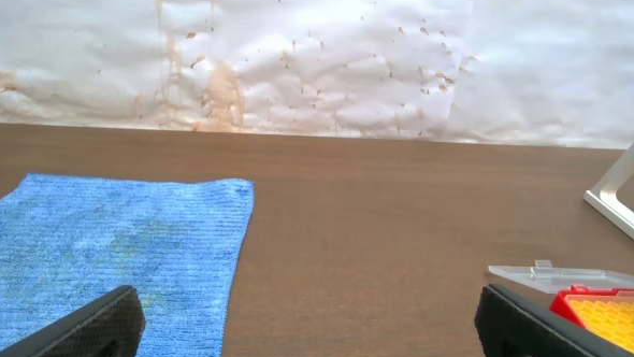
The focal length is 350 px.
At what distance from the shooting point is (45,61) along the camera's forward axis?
0.55m

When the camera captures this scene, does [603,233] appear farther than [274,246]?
Yes

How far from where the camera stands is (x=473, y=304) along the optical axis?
0.32 m

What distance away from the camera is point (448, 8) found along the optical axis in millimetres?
536

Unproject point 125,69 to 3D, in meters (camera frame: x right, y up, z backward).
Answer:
(-0.317, 0.180, -0.558)

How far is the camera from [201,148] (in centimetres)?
54.4

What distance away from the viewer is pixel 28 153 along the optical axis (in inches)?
19.53

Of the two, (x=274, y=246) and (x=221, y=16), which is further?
(x=221, y=16)

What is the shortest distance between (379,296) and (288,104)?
37.6cm

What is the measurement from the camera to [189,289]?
0.984 feet

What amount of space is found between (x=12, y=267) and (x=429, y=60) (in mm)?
597

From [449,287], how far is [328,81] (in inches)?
14.78

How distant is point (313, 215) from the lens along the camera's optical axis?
1.363 ft

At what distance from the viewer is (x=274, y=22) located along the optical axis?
1.759ft

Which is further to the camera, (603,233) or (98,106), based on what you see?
(98,106)

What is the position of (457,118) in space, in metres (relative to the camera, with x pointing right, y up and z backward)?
(0.243, 0.104, -0.615)

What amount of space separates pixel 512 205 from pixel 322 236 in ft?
0.86
